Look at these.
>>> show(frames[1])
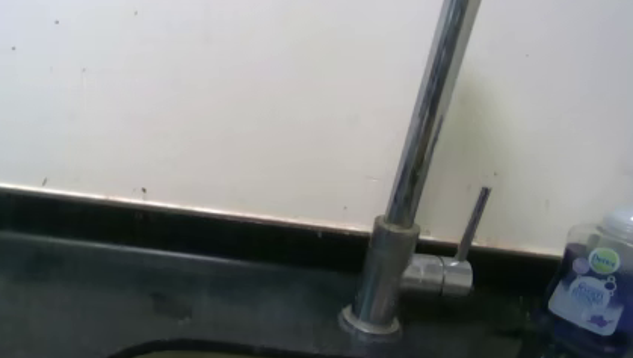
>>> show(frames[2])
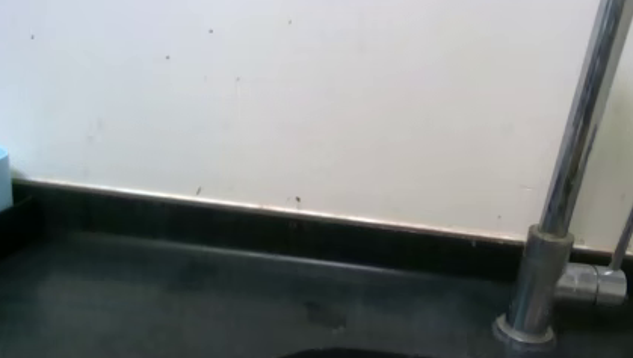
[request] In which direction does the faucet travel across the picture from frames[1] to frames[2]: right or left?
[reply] right
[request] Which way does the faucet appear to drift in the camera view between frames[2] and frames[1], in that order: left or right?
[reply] left
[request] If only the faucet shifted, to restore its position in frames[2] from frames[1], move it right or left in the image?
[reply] right
